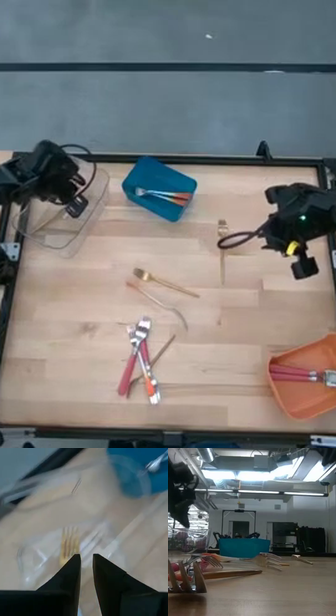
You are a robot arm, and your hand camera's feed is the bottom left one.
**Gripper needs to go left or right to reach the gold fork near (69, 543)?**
left

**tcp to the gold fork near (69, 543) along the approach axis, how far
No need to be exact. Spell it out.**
ten centimetres

